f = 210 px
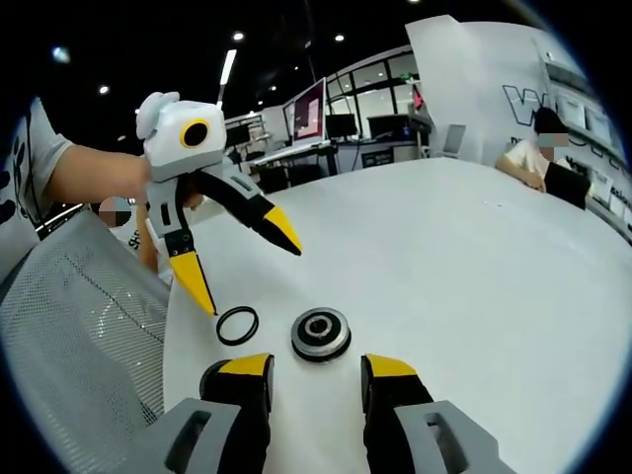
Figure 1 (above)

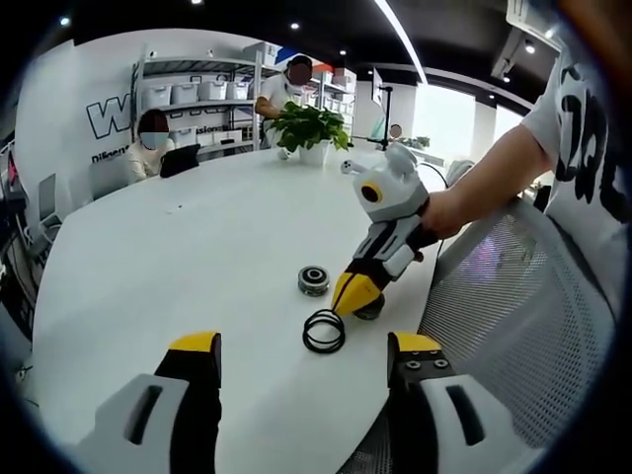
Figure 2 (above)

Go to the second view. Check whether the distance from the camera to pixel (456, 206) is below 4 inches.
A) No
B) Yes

A

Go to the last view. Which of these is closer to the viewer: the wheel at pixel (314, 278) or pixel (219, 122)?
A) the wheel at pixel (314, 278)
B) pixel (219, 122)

A

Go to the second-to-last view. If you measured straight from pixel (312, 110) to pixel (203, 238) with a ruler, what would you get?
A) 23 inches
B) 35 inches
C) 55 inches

A

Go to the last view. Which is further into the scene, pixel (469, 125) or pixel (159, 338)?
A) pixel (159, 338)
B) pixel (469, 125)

B

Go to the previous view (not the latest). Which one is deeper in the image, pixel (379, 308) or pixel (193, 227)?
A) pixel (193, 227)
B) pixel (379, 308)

A

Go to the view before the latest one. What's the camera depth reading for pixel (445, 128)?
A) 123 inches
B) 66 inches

B

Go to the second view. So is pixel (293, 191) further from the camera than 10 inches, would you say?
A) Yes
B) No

A

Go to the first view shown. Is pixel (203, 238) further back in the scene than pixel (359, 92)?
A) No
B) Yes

A

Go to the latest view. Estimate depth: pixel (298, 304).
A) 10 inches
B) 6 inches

A

